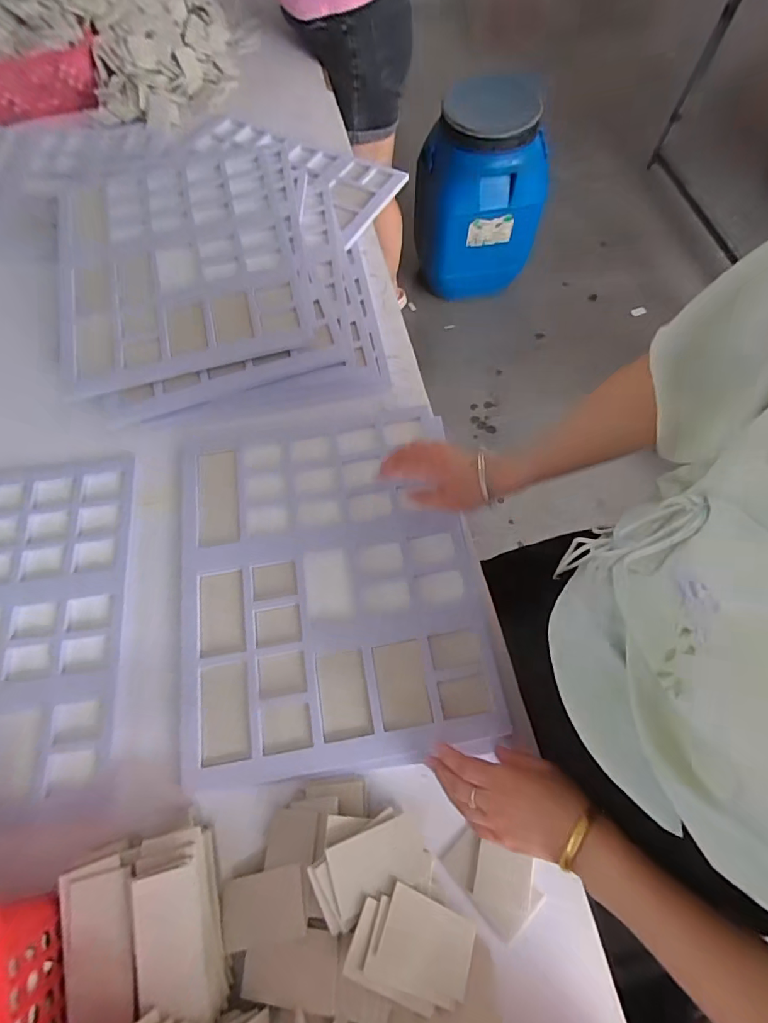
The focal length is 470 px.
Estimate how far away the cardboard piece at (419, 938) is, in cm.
41.3
